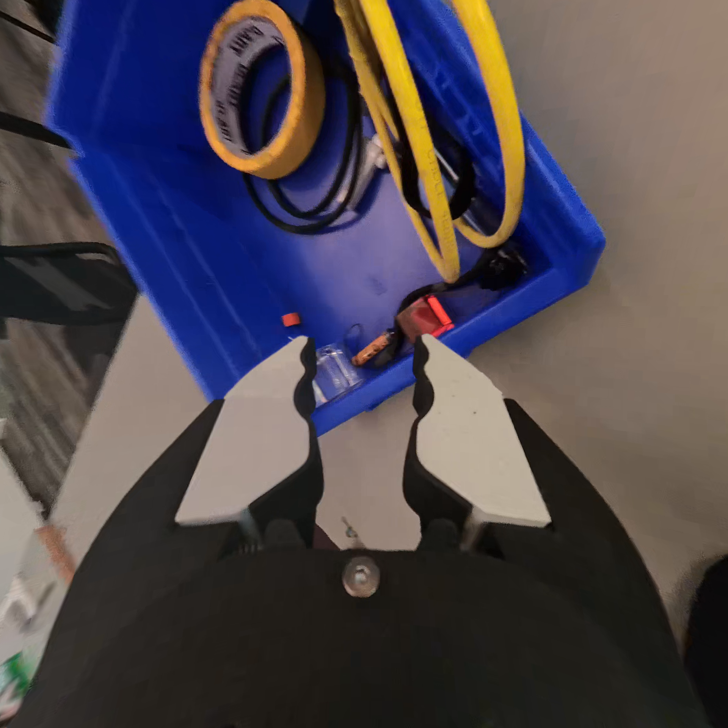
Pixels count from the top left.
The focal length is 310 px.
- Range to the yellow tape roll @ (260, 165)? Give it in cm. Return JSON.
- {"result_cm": 22.2}
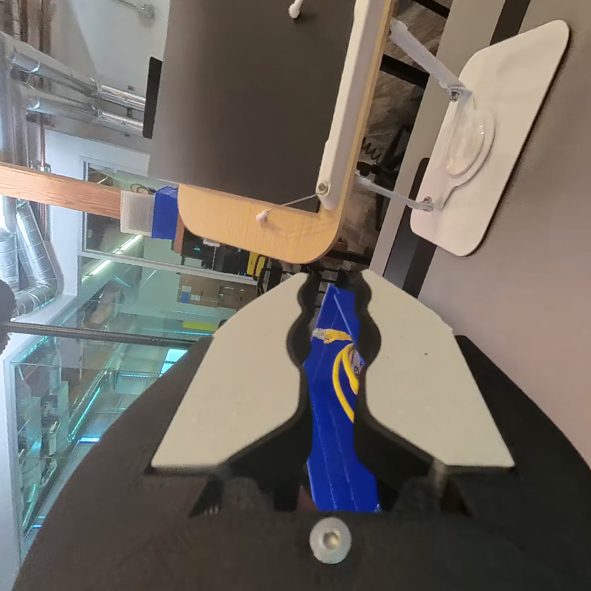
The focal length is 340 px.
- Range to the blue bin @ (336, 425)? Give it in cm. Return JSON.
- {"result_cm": 53.0}
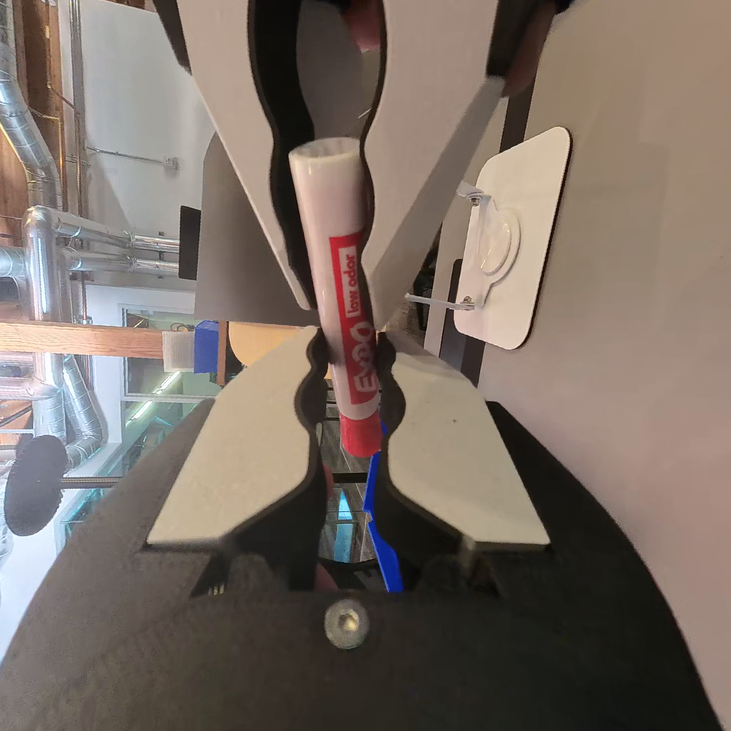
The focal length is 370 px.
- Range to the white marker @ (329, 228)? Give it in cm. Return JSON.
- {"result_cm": 9.1}
